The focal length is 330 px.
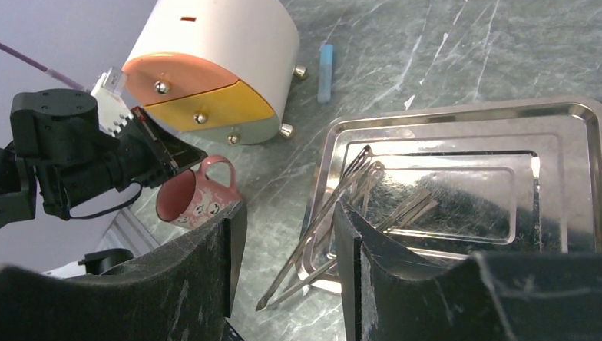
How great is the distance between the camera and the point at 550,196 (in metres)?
0.350

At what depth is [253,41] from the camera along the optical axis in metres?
0.457

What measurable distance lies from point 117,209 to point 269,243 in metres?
0.441

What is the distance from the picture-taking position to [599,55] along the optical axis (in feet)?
1.238

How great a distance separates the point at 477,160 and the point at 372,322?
39.5cm

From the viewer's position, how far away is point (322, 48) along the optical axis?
0.635 meters

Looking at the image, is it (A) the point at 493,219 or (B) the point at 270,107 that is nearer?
(A) the point at 493,219

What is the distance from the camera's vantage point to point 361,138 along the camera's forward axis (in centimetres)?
50.6

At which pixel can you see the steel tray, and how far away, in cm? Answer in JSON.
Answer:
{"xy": [587, 130], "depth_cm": 35.4}

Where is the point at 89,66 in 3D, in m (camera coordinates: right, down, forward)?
(-0.410, -0.201, 0.640)

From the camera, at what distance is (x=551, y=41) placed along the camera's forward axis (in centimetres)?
41.2

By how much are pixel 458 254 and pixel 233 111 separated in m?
0.352

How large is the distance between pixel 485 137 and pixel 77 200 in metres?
0.484

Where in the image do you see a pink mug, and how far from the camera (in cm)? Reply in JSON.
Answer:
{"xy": [195, 195], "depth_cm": 50.1}

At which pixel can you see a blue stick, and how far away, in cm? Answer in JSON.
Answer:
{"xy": [325, 71], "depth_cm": 58.6}

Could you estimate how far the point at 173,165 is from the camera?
0.428 metres

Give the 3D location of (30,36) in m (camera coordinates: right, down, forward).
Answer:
(-0.463, -0.229, 0.565)

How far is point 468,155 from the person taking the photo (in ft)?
1.350

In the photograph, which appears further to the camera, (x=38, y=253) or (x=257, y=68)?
(x=38, y=253)

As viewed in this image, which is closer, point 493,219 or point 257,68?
point 493,219
